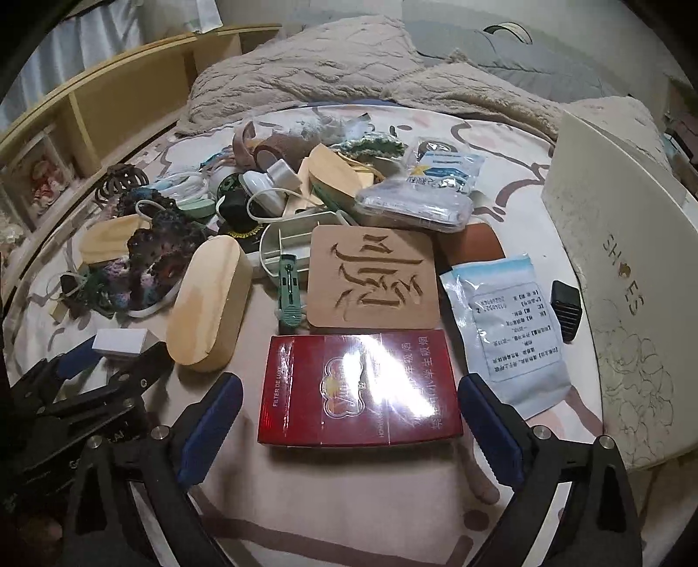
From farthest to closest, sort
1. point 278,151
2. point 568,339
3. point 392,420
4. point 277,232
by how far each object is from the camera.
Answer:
point 278,151
point 277,232
point 568,339
point 392,420

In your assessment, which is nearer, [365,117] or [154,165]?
[365,117]

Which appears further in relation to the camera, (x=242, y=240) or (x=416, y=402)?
(x=242, y=240)

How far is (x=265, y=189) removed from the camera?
7.30 inches

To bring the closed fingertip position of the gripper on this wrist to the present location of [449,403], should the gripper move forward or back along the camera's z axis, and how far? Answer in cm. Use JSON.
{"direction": "back", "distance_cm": 2.3}

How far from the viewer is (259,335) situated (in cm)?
15.8

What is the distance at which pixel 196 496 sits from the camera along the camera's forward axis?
97 mm

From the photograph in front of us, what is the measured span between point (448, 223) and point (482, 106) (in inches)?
16.90

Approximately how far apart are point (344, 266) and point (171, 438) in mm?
119

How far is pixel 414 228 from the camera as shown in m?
0.17

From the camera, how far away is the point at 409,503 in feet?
0.32

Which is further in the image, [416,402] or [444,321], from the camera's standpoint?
[444,321]

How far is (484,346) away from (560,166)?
0.746 ft

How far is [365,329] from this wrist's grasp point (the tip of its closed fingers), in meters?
0.03

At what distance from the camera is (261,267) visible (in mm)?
179

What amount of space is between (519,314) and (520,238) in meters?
0.10

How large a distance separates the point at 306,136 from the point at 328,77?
0.43 metres

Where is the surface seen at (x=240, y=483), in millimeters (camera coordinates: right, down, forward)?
(-56, 92, 105)

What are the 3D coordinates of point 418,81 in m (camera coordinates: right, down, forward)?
(0.143, -0.469, 0.423)

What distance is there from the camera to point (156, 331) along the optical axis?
161mm

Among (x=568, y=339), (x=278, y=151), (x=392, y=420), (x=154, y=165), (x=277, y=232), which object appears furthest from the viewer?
(x=154, y=165)

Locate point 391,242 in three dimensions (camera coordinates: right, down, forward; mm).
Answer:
(24, -35, 158)

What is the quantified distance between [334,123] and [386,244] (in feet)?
0.54

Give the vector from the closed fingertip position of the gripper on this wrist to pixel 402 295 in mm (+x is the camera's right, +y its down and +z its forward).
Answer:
(27, -40, 19)

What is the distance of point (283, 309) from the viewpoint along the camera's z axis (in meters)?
0.14

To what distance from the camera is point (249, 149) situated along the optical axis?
0.666ft

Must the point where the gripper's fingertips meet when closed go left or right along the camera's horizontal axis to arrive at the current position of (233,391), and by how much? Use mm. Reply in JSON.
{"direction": "left", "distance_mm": 49}
